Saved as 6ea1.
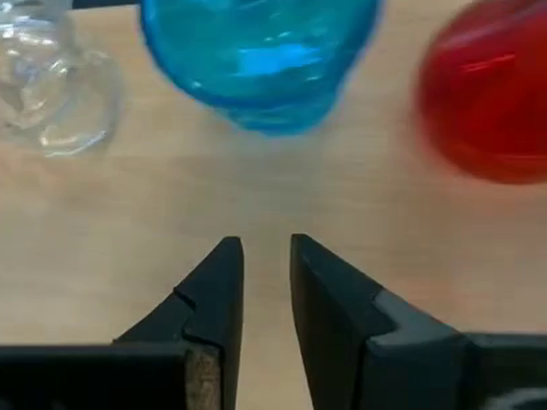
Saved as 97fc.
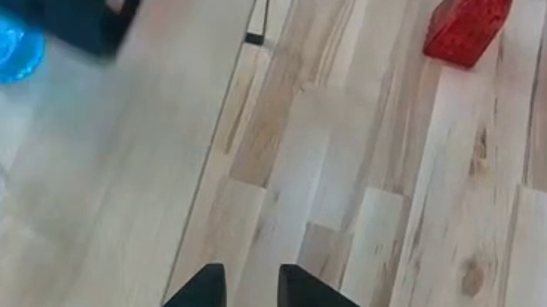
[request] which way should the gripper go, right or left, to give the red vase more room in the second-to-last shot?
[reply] left
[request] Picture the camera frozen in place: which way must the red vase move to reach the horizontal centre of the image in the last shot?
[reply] left
